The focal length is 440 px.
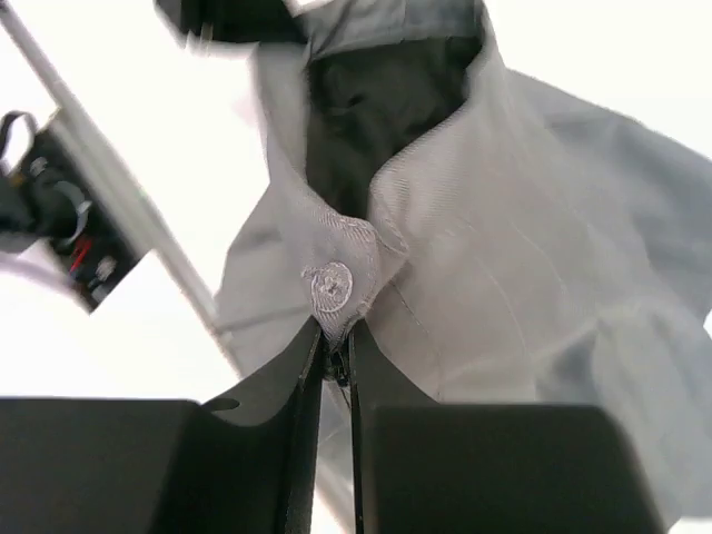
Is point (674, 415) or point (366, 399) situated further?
point (674, 415)

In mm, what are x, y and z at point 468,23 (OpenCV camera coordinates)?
(83, -185, 333)

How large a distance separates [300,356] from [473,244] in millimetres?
242

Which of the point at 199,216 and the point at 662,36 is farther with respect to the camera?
the point at 199,216

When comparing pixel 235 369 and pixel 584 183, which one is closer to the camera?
pixel 584 183

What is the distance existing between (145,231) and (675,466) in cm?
51.4

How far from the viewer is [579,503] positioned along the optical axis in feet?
0.100

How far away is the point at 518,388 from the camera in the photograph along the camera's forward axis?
334mm

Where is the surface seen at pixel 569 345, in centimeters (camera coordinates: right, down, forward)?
(15.6, 5.7, 32.7)

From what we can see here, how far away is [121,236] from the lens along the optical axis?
47.9 cm

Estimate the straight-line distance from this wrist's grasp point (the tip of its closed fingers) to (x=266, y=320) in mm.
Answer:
280

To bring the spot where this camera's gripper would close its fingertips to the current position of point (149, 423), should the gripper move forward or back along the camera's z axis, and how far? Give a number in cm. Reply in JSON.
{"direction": "back", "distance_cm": 11.5}

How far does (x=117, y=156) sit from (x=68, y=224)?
9.0cm

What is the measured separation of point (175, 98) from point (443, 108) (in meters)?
0.275

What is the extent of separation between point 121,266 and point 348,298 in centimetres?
43.6

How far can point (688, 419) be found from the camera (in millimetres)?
312

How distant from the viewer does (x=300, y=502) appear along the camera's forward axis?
78 millimetres

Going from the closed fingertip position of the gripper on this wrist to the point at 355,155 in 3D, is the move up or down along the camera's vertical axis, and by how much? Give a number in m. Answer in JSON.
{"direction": "up", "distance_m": 0.103}

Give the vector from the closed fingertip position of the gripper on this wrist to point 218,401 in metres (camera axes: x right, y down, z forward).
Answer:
(-0.018, 0.007, -0.073)

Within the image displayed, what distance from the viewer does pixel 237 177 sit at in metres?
0.425

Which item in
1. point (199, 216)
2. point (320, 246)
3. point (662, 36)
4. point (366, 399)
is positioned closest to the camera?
point (366, 399)

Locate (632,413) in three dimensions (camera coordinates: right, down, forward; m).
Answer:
(0.201, 0.107, 0.322)

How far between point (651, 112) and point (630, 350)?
170mm

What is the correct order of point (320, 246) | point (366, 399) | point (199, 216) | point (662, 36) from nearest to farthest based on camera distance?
1. point (366, 399)
2. point (320, 246)
3. point (662, 36)
4. point (199, 216)

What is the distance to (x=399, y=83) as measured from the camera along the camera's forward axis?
33.7 centimetres

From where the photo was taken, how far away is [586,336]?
0.325m

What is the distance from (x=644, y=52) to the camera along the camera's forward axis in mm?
306
